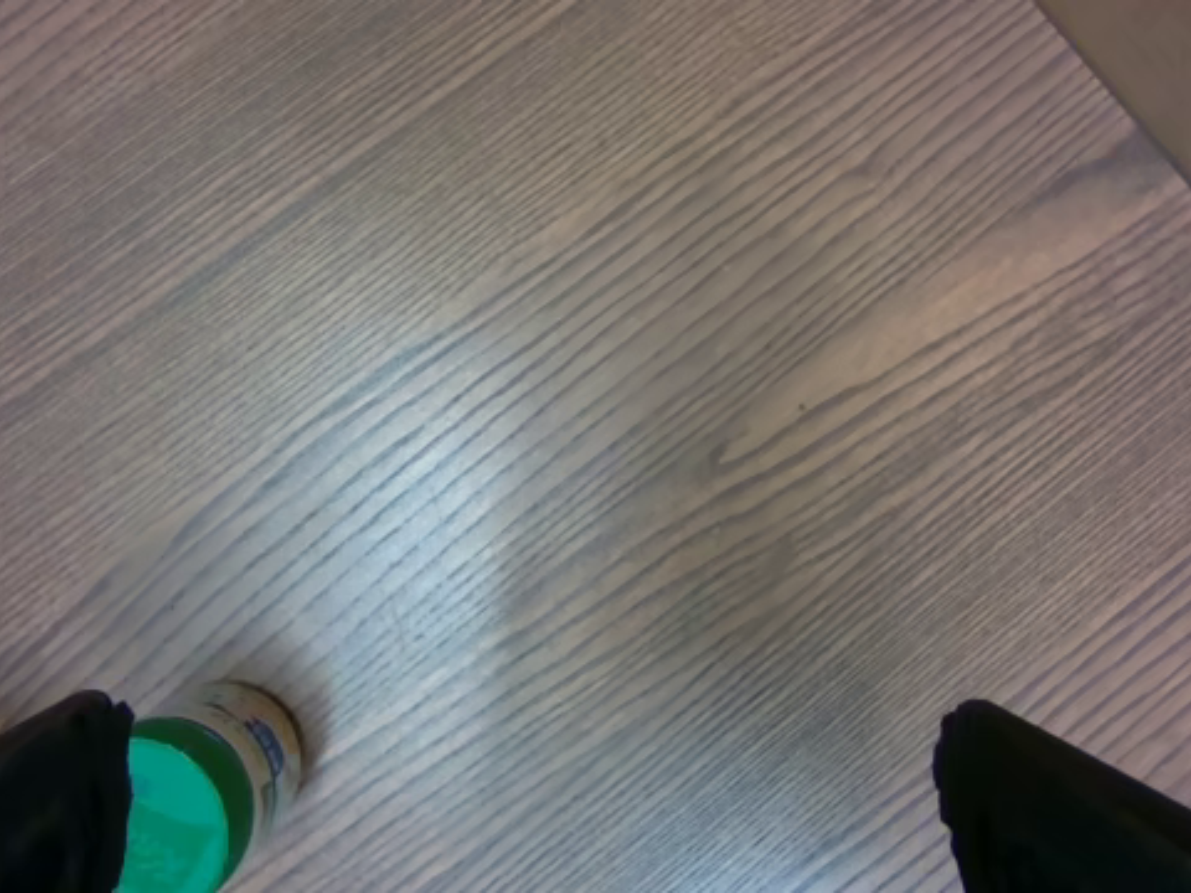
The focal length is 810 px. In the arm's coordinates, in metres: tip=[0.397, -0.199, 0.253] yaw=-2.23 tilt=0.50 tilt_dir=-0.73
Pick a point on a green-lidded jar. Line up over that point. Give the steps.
Green-lidded jar: at (217, 752)
Going straight down, the gripper lands at: (533, 565)
Gap right in the picture: about -0.109 m
Gap up in the picture: about -0.058 m
Picture right, in the arm's axes = (cos(yaw), sin(yaw)) = (cos(-2.23), sin(-2.23)) = (-0.612, -0.790)
Picture up, in the arm's axes = (-sin(yaw), cos(yaw)) = (0.790, -0.612)
Move = gap right * picture right + gap up * picture up = -0.109 * (-0.612, -0.790) + (-0.058) * (0.790, -0.612) = (0.021, 0.122) m
Goal = tip + move = (0.397, -0.199) + (0.021, 0.122) = (0.418, -0.077) m
Distance to move = sqrt(0.021^2 + 0.122^2) = 0.124 m
Lined up before the move (within 0.02 m)? 0.124 >= 0.02, so no
